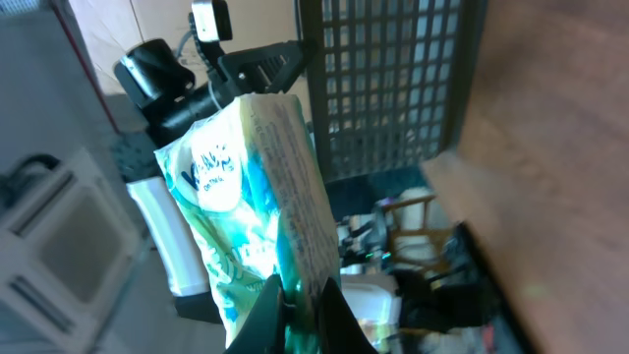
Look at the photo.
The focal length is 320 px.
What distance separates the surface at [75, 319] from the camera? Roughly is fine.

220 cm

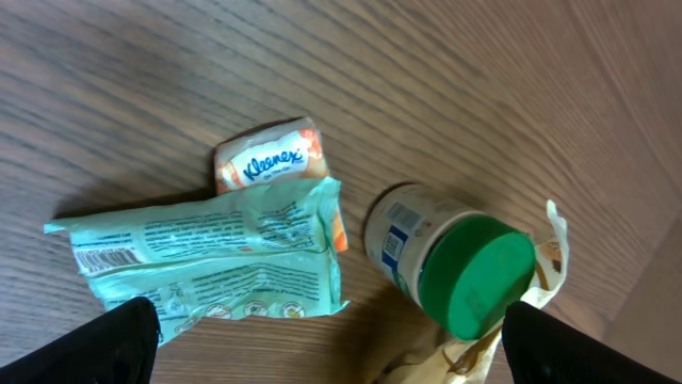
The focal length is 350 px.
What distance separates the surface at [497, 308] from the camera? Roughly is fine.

19 cm

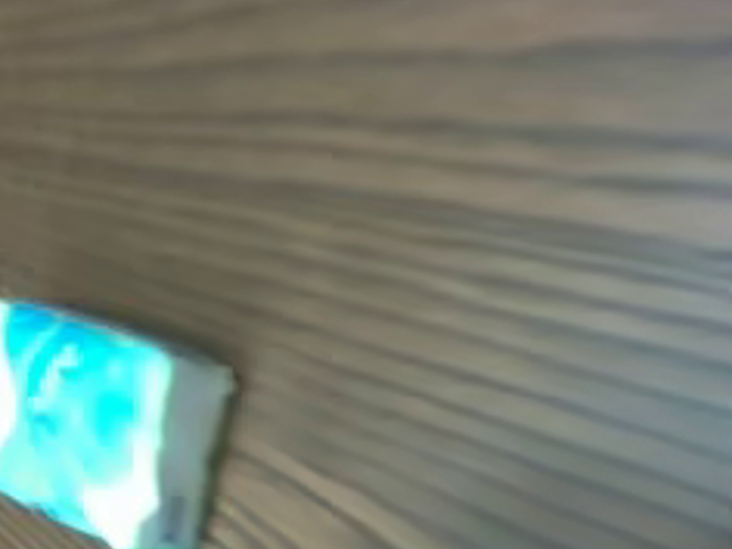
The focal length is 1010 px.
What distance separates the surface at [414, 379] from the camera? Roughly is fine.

23 cm

